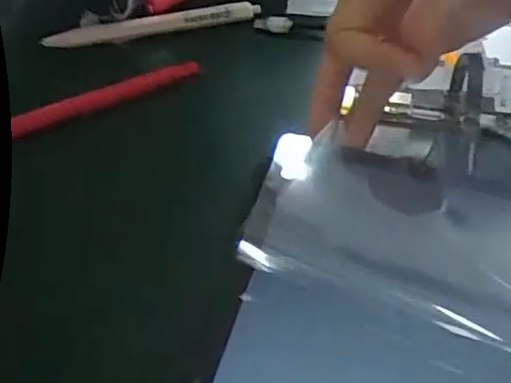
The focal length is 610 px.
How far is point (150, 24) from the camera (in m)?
0.393
